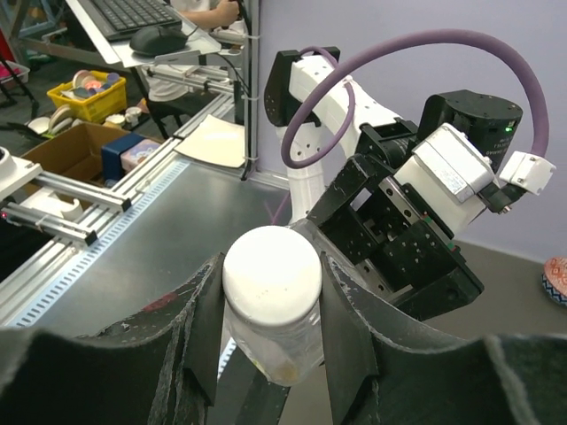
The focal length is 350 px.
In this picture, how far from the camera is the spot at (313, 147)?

21.9 in

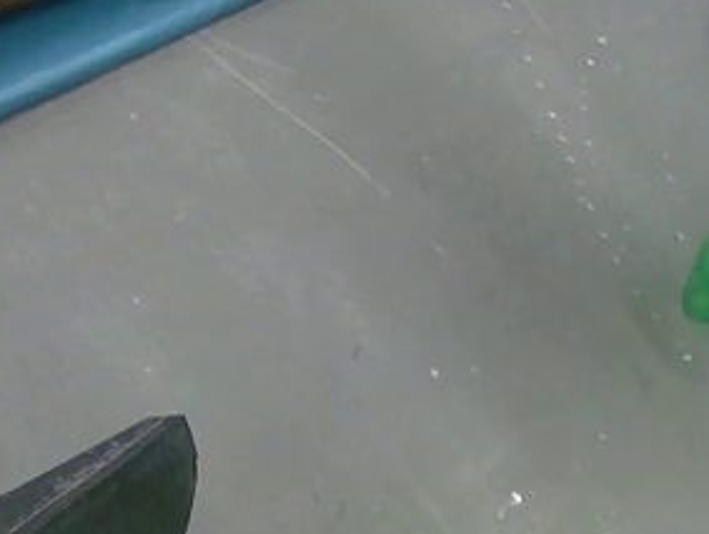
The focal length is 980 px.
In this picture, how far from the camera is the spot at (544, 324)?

15.8 in

